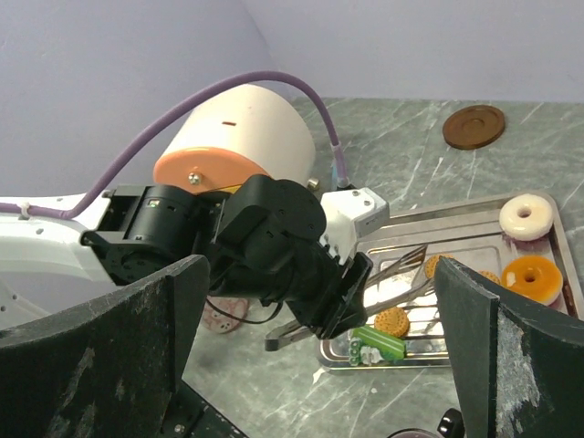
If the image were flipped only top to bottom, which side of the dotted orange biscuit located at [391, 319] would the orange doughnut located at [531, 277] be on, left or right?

right

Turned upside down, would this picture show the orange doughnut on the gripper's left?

yes

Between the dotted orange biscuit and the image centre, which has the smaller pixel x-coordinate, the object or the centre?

the centre

